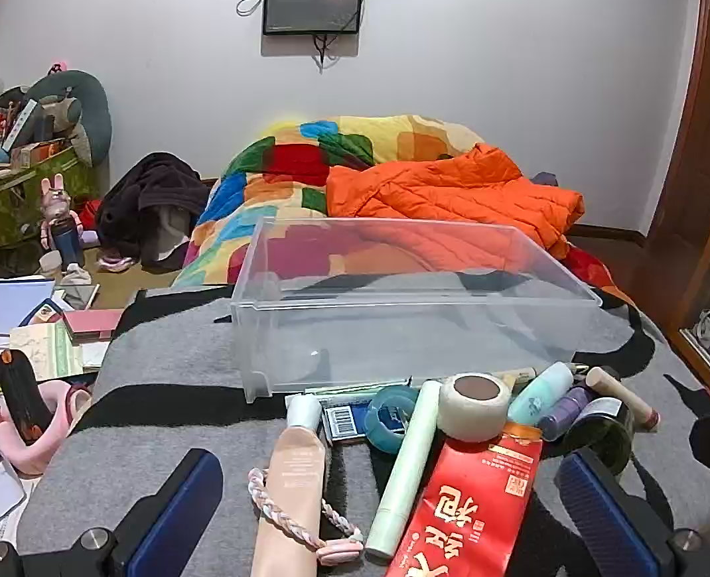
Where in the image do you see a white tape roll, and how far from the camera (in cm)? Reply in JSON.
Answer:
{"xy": [474, 404], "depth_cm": 19.5}

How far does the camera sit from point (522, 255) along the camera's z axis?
1.251 ft

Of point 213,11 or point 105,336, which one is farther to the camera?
point 213,11

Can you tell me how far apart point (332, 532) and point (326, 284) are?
0.854 feet

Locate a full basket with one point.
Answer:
(26, 188)

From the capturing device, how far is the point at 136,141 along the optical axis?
1651 mm

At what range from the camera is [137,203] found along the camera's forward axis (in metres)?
0.931

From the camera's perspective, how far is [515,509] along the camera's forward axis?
0.173 metres

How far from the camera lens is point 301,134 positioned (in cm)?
99.6

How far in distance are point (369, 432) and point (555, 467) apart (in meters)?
0.121

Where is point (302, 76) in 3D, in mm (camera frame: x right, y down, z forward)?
(-248, -948, 1635)

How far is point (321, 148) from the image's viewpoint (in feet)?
3.176

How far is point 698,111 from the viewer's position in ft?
5.058

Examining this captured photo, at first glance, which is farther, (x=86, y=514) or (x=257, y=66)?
(x=257, y=66)

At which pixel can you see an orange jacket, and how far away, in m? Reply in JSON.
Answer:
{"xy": [451, 194], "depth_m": 0.730}

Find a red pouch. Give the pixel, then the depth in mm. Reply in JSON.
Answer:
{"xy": [461, 539], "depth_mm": 166}

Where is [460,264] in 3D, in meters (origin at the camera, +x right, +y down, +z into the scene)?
(0.109, -0.026, 0.413)

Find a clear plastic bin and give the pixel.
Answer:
(411, 307)

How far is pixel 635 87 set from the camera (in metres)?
1.689

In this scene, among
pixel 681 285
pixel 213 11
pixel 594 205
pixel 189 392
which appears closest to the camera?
pixel 189 392

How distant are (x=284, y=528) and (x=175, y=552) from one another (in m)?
0.108

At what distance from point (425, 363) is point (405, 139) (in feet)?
2.841

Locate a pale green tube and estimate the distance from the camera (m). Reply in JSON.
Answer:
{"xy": [408, 473], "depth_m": 0.190}
